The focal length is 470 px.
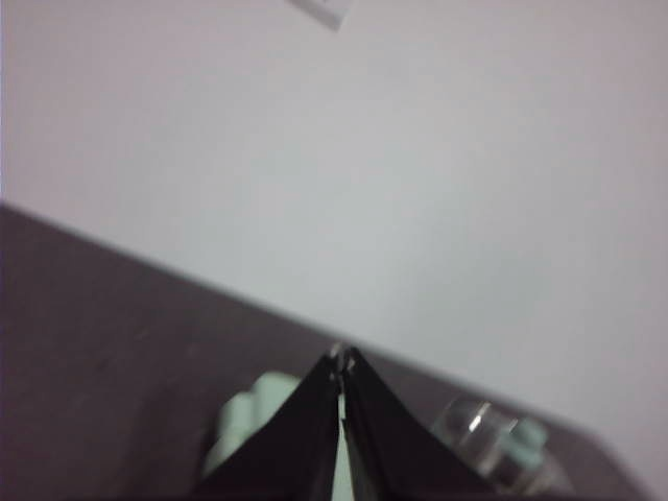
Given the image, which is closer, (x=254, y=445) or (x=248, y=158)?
(x=254, y=445)

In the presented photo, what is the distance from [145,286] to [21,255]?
6.23 inches

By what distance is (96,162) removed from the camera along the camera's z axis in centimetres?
70.1

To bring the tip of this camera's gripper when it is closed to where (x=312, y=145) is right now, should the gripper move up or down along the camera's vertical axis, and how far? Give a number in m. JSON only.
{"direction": "up", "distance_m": 0.193}

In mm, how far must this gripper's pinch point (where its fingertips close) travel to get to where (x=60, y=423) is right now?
415

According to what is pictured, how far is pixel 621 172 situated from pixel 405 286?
43.8 cm

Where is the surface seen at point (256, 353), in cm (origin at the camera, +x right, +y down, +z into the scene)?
(-12.6, 15.0, 69.6)

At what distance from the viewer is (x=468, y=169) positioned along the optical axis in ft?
2.644

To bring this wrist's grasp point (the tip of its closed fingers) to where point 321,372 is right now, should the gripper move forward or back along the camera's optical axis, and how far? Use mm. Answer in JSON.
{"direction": "back", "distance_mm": 29}

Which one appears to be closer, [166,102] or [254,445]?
[254,445]

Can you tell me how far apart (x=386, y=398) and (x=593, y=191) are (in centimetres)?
90.2

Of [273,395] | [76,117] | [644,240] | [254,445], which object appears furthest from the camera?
[644,240]

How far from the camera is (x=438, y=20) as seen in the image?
0.711m

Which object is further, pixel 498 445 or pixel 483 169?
pixel 483 169

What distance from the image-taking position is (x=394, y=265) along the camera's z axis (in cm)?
85.4

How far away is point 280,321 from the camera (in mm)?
820

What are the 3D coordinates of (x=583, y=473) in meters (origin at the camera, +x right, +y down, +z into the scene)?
(0.446, 0.410, 0.877)

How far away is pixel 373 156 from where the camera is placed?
769 millimetres

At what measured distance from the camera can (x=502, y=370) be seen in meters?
0.992

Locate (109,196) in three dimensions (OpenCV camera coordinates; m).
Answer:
(-0.353, -0.083, 0.723)

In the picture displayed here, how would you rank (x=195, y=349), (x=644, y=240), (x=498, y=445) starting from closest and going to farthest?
(x=498, y=445)
(x=195, y=349)
(x=644, y=240)

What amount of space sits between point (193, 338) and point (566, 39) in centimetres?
72.8

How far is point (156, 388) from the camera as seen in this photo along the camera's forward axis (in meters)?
0.533

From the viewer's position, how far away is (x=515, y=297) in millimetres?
925

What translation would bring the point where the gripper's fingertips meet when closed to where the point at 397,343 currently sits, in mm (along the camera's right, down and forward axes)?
(108, 154, 790)

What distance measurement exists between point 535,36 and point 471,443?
611 mm

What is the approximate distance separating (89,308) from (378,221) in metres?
0.454
